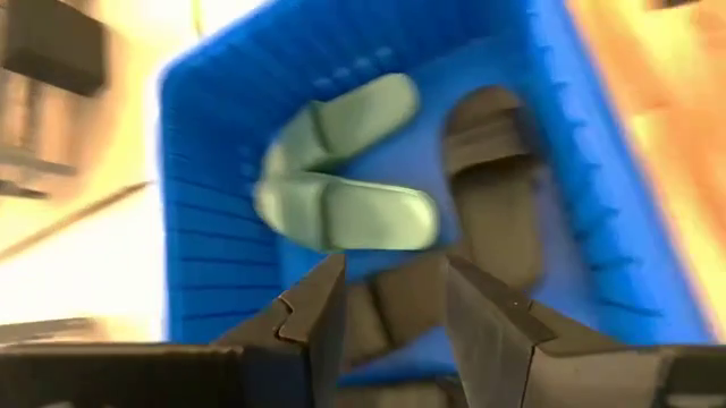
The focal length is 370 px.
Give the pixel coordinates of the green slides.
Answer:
(342, 204)

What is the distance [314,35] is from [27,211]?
3.906 metres

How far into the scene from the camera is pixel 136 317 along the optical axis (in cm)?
217.8

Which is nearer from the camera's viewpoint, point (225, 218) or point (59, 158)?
point (225, 218)

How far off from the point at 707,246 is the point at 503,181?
0.672 feet

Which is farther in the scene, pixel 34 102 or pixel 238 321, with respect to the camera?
pixel 34 102

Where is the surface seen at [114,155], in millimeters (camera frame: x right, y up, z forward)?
(-1783, 363, 2580)

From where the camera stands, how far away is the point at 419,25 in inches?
17.72

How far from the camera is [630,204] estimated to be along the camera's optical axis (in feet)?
0.760

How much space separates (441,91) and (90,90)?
3.313m

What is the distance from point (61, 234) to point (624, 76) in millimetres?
3551

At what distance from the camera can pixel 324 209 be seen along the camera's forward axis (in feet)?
1.594

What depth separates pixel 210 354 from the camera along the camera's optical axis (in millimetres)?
35

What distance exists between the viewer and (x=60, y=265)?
2700 millimetres

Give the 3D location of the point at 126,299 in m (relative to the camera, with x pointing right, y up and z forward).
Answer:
(-1.482, -0.576, 2.256)

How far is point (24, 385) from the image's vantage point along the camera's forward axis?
3.5 cm

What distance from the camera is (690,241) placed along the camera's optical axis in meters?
0.369

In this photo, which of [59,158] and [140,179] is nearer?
[140,179]
